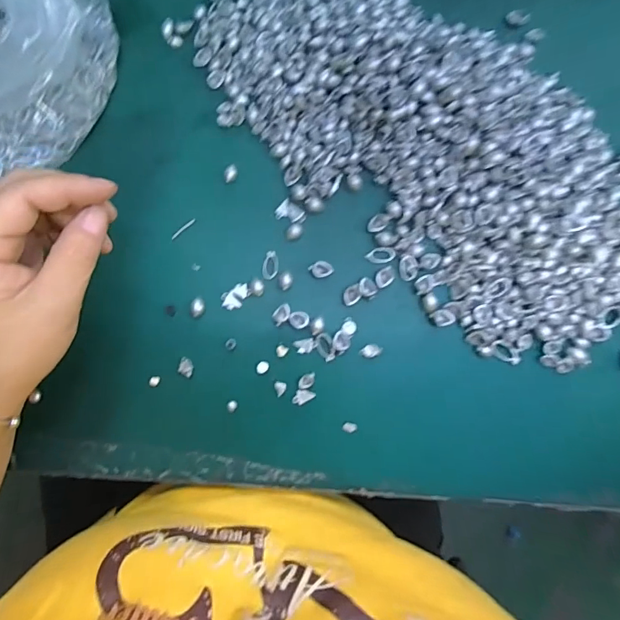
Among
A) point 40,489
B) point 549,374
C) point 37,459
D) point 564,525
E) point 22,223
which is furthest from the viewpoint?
point 564,525

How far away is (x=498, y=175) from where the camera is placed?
0.947 feet

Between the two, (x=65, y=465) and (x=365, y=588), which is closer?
(x=365, y=588)

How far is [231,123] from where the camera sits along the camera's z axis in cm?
28.9

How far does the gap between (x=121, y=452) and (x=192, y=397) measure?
58 mm

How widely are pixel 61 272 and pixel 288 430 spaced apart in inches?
6.77

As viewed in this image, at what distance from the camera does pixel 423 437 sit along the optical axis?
298mm

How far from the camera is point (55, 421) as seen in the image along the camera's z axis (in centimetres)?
26.9

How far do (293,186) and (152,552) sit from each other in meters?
0.23

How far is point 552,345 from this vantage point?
30.5 centimetres

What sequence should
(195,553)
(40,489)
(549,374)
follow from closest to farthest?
(195,553) → (549,374) → (40,489)

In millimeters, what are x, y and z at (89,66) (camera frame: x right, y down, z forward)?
(-153, -168, 260)

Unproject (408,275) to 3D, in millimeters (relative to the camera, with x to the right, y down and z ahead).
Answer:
(61, -24, 298)

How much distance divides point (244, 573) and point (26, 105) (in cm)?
30.7

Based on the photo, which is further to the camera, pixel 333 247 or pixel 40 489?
pixel 40 489

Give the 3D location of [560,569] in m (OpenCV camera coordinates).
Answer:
(0.466, 0.494, 0.996)

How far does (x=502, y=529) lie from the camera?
101.1 cm

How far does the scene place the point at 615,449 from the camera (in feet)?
1.04

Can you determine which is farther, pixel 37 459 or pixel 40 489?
pixel 40 489

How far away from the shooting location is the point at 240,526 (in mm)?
236

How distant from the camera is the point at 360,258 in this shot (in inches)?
11.64

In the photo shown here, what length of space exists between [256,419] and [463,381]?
13.5cm

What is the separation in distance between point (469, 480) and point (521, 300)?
0.12m
